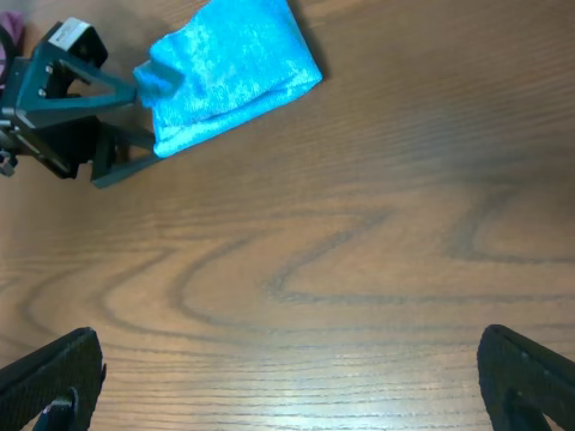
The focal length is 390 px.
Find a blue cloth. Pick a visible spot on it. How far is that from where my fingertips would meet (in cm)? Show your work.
Where the fingertips would meet: pixel (283, 356), depth: about 9.5 cm
Blue cloth: pixel (230, 67), depth: about 34.0 cm
Forward = object depth - fingertip depth = 34.0 - 9.5 = 24.5 cm
Right of the fingertips: about -4.7 cm
Down from the fingertips: about -16.3 cm
Straight-line distance = sqrt(forward^2 + right^2 + down^2) = sqrt(24.5^2 + (-4.7)^2 + (-16.3)^2) = 29.8 cm
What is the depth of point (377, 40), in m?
0.316
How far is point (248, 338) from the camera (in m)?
0.306
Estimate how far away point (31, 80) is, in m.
0.277
